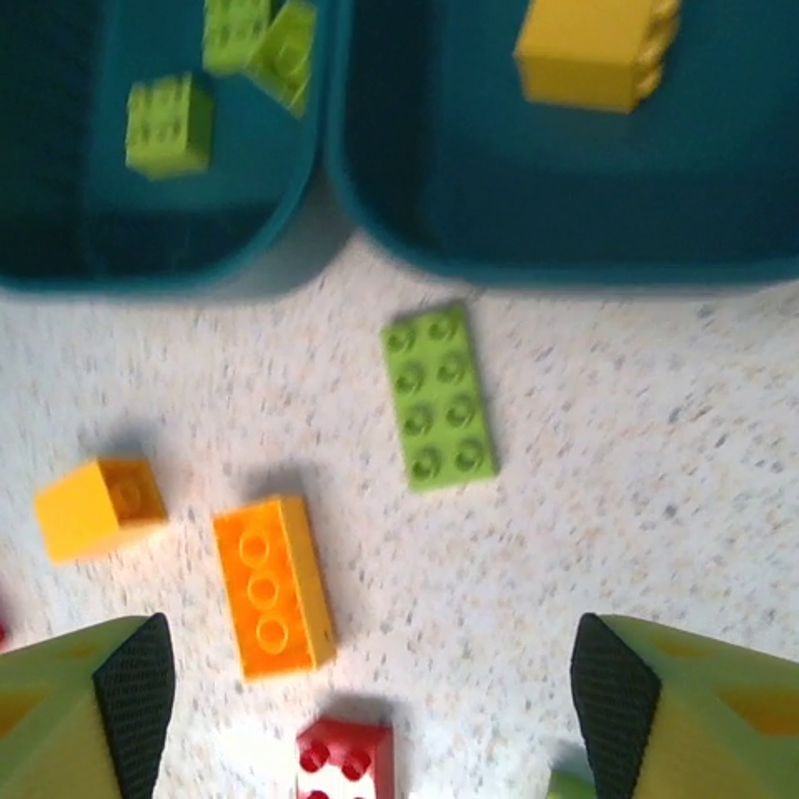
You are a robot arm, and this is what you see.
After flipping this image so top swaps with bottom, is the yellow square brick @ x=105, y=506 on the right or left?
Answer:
left
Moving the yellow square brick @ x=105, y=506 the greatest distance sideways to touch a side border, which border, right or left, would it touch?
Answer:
right
